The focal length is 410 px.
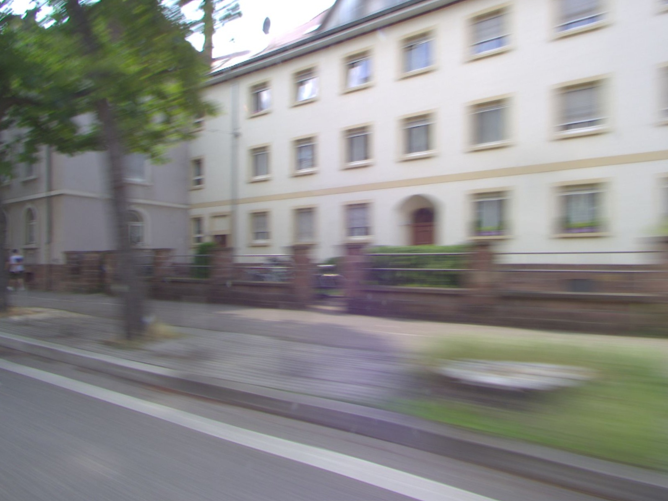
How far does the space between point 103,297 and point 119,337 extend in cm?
877

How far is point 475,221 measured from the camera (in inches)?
557

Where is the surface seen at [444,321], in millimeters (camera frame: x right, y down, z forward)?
(2296, 1415, 8408)

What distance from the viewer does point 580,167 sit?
481 inches

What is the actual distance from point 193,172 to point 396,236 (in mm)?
12790

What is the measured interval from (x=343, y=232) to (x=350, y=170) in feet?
7.97

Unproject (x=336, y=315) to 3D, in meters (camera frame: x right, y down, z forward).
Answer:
(0.06, 1.47, 9.60)

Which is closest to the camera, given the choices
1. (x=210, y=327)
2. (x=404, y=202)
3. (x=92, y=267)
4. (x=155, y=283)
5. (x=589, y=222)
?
(x=210, y=327)

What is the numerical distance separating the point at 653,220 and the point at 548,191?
289 centimetres

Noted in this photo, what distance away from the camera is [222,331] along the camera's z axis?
26.4 feet

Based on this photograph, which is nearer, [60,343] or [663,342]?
[663,342]

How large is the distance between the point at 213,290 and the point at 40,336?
16.0 ft

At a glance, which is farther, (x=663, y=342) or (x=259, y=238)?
(x=259, y=238)

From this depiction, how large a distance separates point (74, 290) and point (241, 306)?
9884mm

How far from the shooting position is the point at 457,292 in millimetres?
8238

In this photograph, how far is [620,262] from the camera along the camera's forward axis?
11.6 m

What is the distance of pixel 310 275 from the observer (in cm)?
1088

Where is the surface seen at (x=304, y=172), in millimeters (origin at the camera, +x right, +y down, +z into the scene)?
(-1279, -3375, 18655)

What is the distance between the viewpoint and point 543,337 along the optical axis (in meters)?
6.73

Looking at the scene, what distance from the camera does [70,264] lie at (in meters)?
17.7

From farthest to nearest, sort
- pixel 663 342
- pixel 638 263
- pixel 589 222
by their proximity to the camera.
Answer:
pixel 589 222 → pixel 638 263 → pixel 663 342

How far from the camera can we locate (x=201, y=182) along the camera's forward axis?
24.3 m

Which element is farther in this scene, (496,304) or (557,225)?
(557,225)
